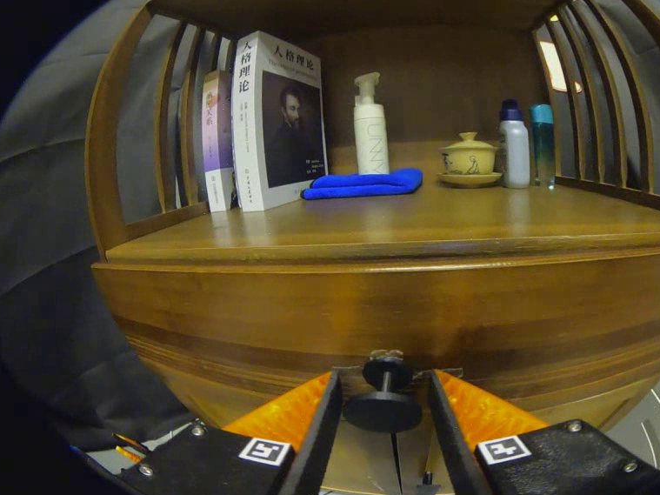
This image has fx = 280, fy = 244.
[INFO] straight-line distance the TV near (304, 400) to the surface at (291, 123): not visible
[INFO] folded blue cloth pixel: (366, 184)
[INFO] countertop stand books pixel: (276, 120)
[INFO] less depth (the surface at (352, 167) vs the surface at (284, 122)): the surface at (284, 122)
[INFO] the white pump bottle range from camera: 13.8 in
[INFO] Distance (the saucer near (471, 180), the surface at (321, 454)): 13.7 in
